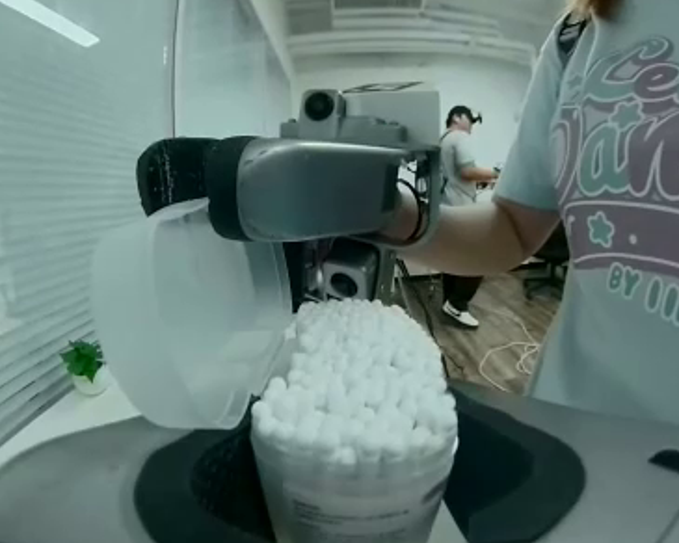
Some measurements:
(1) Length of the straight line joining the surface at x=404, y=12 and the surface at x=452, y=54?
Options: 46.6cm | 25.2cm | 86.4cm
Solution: 86.4cm
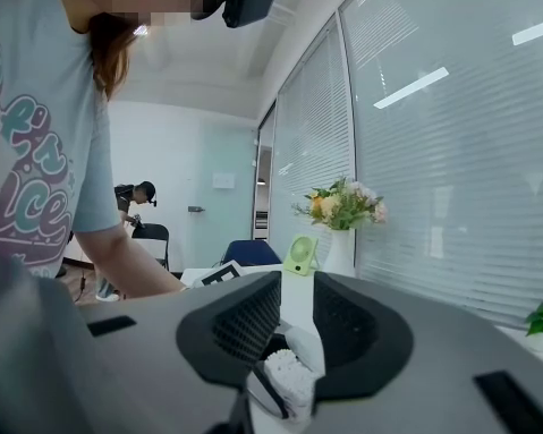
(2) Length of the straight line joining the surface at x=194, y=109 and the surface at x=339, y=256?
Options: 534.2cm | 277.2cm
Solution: 277.2cm
